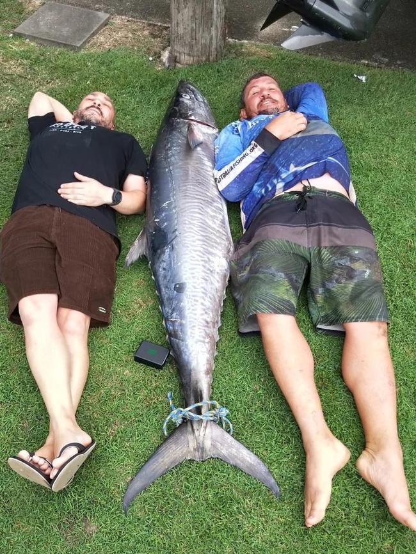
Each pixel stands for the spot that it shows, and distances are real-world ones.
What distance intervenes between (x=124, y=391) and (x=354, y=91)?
3607mm

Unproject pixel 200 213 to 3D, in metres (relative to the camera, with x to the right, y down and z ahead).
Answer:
(-0.05, -0.41, 2.77)

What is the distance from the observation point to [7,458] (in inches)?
83.7

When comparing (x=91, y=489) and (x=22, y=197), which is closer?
(x=91, y=489)

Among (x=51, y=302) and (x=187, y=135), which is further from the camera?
(x=187, y=135)

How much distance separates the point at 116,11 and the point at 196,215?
4.11 meters

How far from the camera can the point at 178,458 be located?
2064 millimetres

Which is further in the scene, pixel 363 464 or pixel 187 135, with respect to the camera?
pixel 187 135

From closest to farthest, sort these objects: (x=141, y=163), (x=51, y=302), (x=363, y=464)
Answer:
1. (x=363, y=464)
2. (x=51, y=302)
3. (x=141, y=163)

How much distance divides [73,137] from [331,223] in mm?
1834

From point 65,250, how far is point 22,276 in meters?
0.28

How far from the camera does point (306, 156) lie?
2.75 metres

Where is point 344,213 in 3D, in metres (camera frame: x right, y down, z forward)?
(0.81, -0.38, 2.54)

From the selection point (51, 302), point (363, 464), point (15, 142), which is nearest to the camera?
point (363, 464)

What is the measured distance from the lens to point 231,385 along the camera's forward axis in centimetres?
237

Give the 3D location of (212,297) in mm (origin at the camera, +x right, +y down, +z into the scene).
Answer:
(24, 122, 2500)

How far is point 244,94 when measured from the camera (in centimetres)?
353

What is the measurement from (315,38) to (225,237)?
1.67m

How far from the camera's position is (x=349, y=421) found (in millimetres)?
2213

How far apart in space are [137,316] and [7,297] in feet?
2.80

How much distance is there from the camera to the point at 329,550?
185 cm

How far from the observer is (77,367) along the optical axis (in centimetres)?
231

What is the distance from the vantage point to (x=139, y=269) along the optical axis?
2.92m
